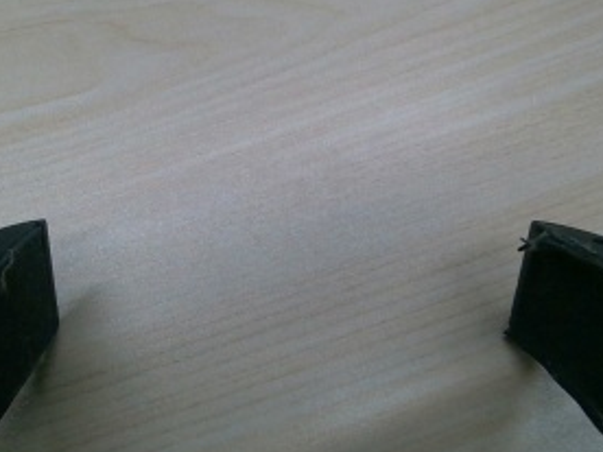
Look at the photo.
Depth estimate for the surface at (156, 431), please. About 0.093 meters.
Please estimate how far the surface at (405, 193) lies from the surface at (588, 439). I'd say 0.062 meters.
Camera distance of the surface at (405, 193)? I'd estimate 0.119 meters.
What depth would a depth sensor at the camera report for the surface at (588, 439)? About 0.104 meters from the camera.
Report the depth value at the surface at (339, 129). Its depth is about 0.123 meters.
